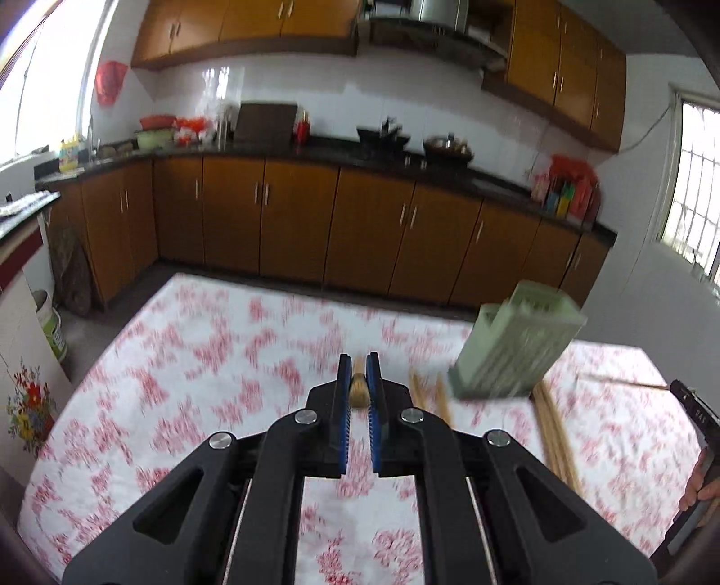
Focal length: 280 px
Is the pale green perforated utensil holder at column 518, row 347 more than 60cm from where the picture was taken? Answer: no
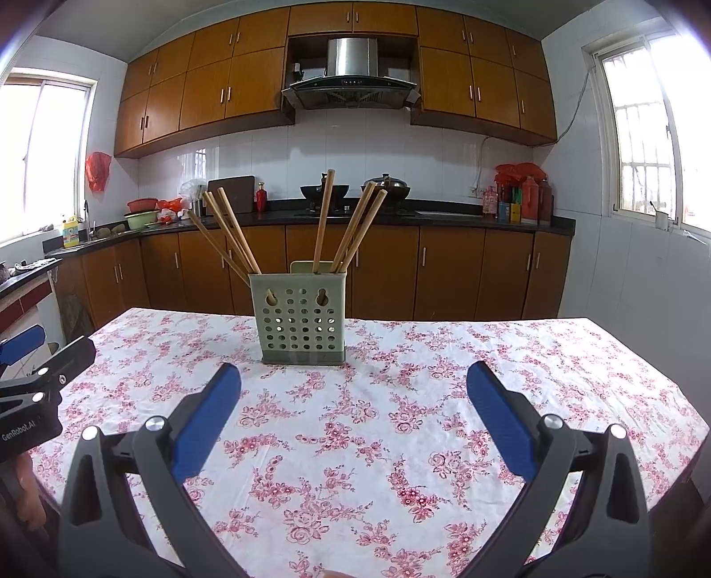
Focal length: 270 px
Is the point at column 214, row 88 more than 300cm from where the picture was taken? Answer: no
